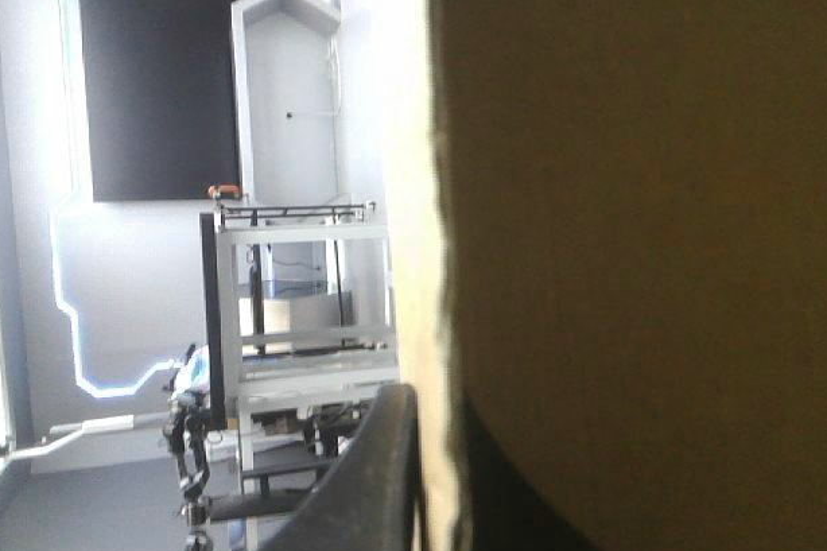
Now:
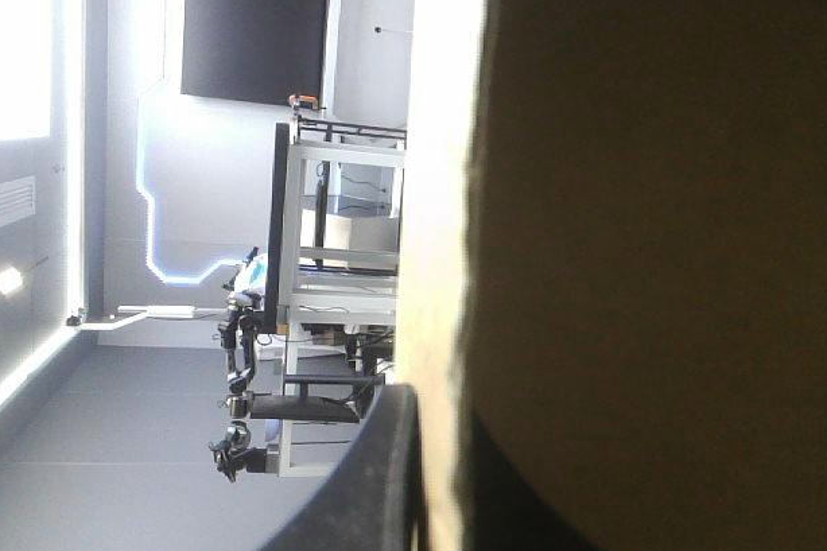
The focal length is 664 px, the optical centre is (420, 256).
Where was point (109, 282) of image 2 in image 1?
[37, 404]
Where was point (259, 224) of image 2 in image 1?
[193, 321]
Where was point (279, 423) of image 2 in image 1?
[242, 525]
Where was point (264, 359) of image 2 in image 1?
[217, 460]
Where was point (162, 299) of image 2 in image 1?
[96, 414]
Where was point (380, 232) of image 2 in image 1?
[320, 310]
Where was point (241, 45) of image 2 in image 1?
[153, 143]
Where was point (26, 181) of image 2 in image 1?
out of view
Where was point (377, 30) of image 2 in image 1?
[289, 116]
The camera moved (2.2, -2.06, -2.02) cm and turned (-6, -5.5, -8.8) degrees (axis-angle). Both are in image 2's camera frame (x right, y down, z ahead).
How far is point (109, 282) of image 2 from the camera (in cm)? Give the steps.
In image 1: (37, 404)
Lens distortion: small
Corrected for the turn = (37, 404) rotated by (6, 5.5, 8.8) degrees = (110, 276)
Disparity in y = 276 - 282 = -6 px, too small to triangulate
Depth by eye ≈ 444.1 cm
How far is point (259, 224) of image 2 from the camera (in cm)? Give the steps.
In image 1: (193, 321)
Lens distortion: small
Corrected for the turn = (193, 321) rotated by (6, 5.5, 8.8) degrees = (261, 221)
Disparity in y = 221 - 224 = -3 px, too small to triangulate
Depth by eye ≈ 433.5 cm
